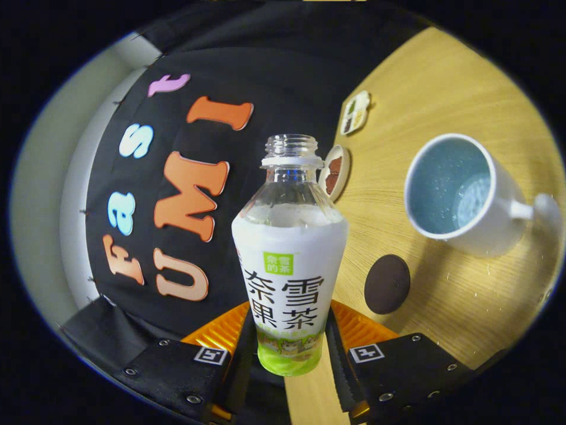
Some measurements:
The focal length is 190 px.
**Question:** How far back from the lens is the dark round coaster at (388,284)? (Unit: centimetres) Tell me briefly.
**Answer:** 21.0 centimeters from the camera.

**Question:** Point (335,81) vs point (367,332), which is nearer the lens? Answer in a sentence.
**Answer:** I'd say point (367,332).

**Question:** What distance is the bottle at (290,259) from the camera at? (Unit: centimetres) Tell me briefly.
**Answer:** 7.8 centimeters or so.

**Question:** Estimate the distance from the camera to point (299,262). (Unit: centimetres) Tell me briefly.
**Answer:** Approximately 7.8 centimeters.

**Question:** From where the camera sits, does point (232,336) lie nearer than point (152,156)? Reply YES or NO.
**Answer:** YES

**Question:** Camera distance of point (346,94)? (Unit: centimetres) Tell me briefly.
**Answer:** Close to 69.4 centimeters.

